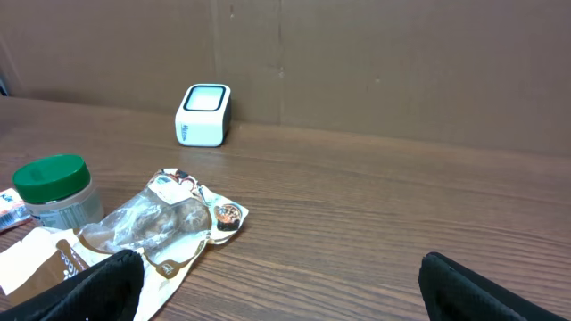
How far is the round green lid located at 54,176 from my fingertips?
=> About 318 millimeters.
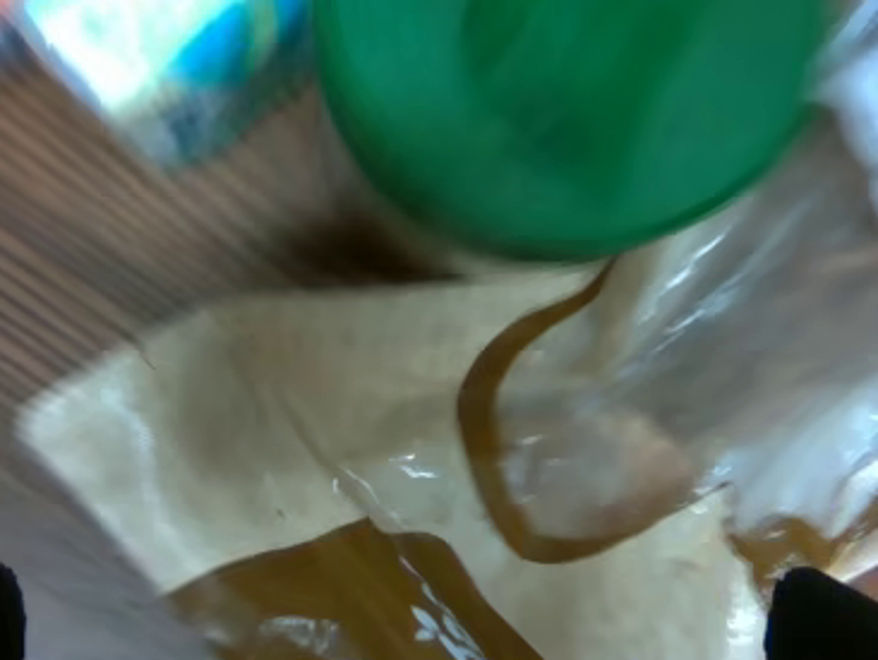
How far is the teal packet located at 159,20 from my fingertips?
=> About 94 millimeters.
